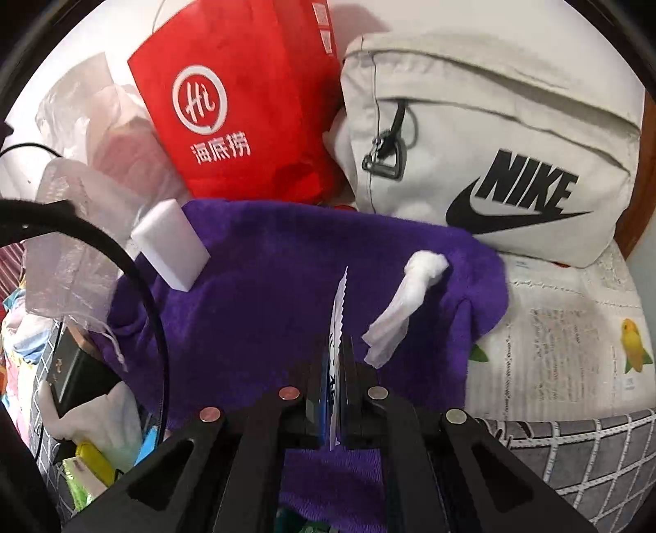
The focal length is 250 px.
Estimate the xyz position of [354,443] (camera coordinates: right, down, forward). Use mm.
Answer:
(6, 50, 65)

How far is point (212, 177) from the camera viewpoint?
0.903ft

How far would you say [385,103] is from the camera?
158mm

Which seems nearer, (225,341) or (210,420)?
(210,420)

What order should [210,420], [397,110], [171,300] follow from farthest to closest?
[171,300] > [397,110] > [210,420]

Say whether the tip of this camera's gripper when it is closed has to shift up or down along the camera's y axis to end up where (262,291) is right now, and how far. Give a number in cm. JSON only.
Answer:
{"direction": "up", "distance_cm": 2.5}

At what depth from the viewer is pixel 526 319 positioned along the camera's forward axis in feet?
0.51

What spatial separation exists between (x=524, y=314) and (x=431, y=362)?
9.5cm

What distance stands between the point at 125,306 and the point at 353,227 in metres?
0.26

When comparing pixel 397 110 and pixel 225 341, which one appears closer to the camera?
pixel 397 110

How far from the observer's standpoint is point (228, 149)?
9.16 inches

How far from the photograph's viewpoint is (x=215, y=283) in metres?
0.23

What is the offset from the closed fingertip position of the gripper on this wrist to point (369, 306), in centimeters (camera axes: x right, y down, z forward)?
(2.5, -1.6, 5.4)

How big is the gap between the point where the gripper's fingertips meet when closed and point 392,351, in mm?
45

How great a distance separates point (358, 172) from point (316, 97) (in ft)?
0.30

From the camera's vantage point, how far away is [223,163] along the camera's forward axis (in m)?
0.25

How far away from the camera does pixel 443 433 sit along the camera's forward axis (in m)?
0.06

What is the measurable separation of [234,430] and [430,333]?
0.436 ft

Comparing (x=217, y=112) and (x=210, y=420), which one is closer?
(x=210, y=420)

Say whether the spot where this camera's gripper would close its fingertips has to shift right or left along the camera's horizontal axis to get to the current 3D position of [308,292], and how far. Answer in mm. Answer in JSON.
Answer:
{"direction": "left", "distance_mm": 22}

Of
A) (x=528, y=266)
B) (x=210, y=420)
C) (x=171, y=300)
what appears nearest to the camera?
(x=210, y=420)

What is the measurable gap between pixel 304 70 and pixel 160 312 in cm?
27.2

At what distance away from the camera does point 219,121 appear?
205 millimetres

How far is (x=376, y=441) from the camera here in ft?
0.21

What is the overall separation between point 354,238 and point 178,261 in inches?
6.52

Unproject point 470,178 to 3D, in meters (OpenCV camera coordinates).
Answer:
(0.099, -0.072, 0.154)

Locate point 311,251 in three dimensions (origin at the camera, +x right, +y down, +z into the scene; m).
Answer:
(-0.020, -0.024, 0.227)
